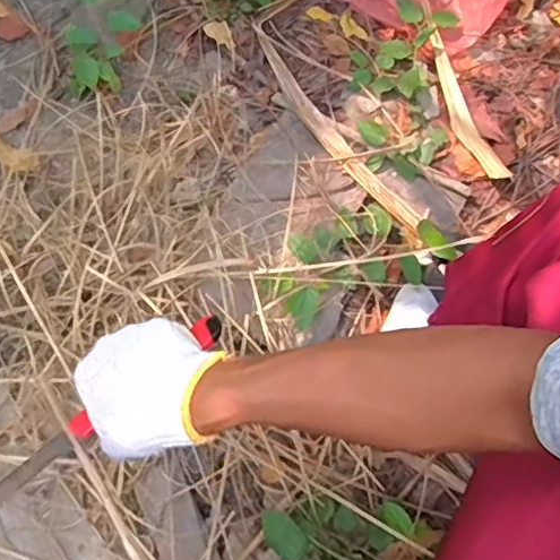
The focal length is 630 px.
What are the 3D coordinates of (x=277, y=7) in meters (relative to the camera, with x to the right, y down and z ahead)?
(-0.004, -0.433, 0.951)

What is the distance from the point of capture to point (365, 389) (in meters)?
0.44

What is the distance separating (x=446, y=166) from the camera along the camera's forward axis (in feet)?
3.00

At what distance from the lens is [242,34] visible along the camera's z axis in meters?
0.96

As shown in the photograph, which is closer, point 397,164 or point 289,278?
point 289,278

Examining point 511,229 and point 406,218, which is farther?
point 406,218

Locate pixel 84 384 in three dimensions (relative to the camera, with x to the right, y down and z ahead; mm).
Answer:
(-151, 76, 511)

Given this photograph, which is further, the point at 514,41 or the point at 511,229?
the point at 514,41

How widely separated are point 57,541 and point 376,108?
687 millimetres

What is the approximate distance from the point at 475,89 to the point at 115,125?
553 millimetres

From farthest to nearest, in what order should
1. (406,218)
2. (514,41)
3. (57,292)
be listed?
(514,41) → (406,218) → (57,292)

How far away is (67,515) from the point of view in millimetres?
716

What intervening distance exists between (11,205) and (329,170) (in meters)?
0.42

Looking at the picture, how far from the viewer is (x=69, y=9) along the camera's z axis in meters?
0.92

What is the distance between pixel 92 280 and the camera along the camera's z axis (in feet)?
2.48

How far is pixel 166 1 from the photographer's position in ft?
3.22

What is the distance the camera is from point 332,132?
884mm

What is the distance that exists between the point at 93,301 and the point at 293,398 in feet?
1.23

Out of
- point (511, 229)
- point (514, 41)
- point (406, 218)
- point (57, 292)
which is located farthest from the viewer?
point (514, 41)

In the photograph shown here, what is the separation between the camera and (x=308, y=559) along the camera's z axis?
0.67 metres

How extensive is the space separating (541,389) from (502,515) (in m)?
0.13

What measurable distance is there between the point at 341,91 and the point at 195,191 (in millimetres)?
297

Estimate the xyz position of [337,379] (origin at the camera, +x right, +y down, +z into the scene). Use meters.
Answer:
(0.039, 0.065, 0.449)
